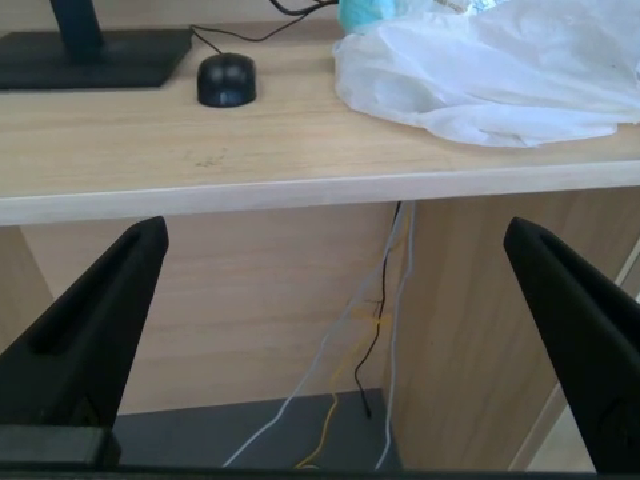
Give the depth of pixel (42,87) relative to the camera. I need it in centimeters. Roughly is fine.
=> About 40 cm
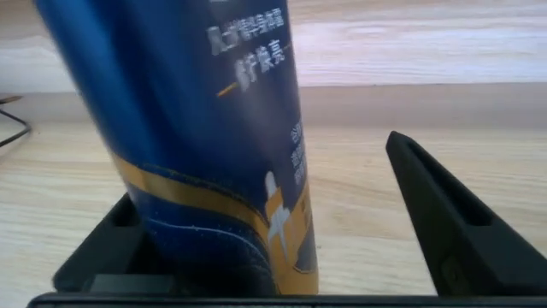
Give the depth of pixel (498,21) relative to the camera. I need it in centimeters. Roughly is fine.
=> About 33 cm
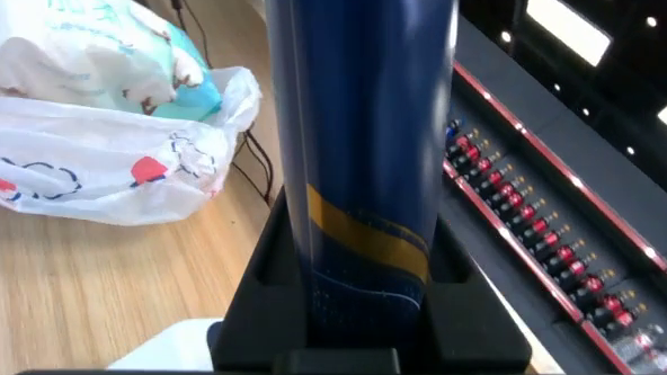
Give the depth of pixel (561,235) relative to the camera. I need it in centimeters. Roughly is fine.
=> About 172 cm
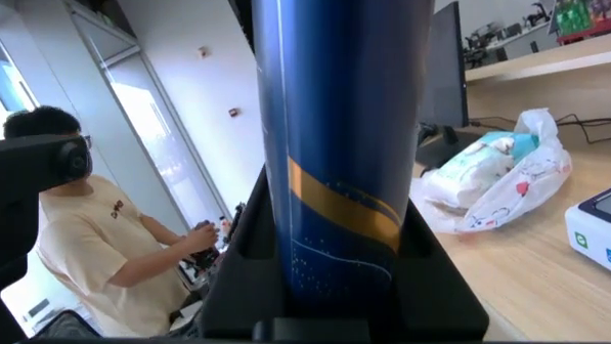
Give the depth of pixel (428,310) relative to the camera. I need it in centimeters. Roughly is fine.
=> About 7 cm
